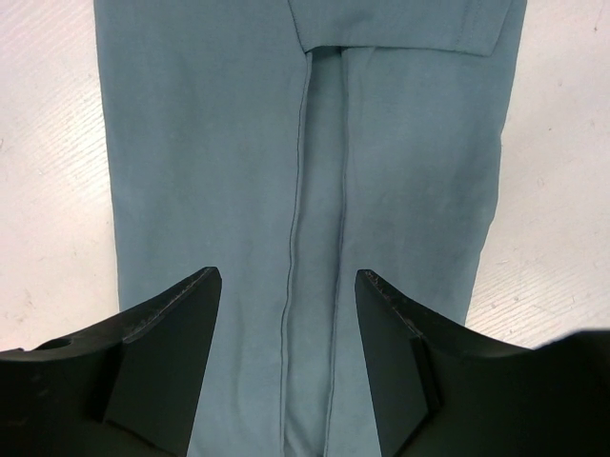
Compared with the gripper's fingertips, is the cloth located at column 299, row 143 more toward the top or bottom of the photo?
Top

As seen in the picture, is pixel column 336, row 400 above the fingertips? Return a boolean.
False

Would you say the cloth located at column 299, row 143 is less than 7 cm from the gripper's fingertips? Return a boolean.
False

